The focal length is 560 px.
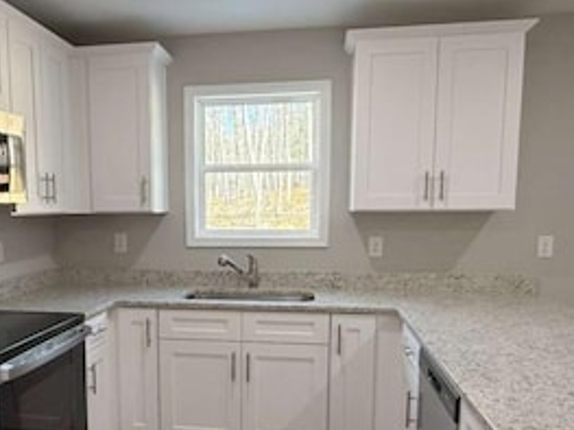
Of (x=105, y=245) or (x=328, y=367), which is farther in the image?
(x=105, y=245)

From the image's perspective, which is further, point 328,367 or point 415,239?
point 415,239

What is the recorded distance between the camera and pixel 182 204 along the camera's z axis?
139 inches

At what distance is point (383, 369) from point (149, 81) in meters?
2.05

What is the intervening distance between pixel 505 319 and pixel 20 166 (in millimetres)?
2294

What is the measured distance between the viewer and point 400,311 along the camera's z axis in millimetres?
2778

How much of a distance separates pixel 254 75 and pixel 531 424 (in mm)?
2680

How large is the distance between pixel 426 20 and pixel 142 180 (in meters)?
1.84

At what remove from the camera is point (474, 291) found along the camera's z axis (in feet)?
11.2

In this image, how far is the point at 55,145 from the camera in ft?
9.73

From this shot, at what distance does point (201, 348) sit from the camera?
2.94 m

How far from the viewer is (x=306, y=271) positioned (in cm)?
349

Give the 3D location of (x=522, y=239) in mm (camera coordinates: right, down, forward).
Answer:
(1324, 169, 3426)

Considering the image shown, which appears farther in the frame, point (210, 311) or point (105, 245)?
point (105, 245)

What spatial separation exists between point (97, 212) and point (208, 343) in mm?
1117

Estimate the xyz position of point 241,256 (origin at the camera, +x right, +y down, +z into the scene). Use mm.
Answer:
(-309, 281, 3516)

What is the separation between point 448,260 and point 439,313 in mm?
756

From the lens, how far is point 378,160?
3192mm

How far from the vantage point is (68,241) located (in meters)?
3.55

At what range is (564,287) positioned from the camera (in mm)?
3412

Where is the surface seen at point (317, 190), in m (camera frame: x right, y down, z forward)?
(0.16, -0.12, 3.51)
